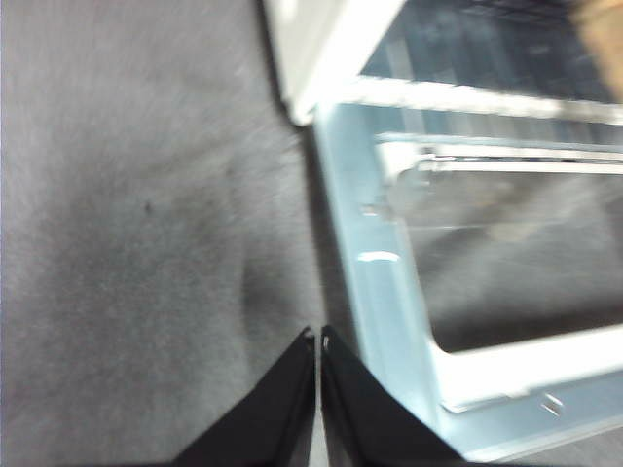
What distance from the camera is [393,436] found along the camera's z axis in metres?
0.07

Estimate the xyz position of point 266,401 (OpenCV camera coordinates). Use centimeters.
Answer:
(-1.0, 3.1, 8.1)

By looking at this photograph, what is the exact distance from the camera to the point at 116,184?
0.21m

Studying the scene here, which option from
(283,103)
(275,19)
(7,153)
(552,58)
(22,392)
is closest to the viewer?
(22,392)

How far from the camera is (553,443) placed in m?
0.19

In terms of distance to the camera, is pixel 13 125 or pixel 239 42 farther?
pixel 239 42

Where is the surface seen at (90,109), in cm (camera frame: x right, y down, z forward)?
(-11.3, -6.1, 21.9)

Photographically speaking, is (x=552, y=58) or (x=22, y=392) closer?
(x=22, y=392)

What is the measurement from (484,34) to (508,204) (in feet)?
0.44

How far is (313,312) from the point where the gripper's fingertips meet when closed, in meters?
0.09

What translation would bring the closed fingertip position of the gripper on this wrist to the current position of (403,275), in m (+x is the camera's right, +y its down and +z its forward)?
(0.037, -0.009, 0.061)

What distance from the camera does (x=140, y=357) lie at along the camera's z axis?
186mm

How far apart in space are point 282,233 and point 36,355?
0.385ft

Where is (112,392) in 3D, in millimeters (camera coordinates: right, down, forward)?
(-82, 63, 178)

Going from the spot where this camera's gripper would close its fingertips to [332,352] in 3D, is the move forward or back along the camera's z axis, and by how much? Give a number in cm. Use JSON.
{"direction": "back", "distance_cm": 3.2}

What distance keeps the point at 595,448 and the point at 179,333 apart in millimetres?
236

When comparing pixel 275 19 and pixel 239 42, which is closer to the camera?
pixel 275 19

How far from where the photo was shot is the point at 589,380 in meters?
0.21

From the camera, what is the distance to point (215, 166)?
0.755 feet

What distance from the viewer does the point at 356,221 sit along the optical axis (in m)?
0.20

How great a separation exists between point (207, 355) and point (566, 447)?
0.20 meters

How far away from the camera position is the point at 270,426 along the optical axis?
74mm

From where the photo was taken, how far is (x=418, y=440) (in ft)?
0.23

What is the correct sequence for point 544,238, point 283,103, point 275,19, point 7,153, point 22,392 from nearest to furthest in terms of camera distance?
point 22,392, point 7,153, point 275,19, point 283,103, point 544,238

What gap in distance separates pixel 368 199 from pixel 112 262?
11.8 cm

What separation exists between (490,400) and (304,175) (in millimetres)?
143

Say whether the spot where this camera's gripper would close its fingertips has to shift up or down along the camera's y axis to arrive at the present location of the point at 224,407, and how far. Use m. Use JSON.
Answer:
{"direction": "down", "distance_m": 0.047}
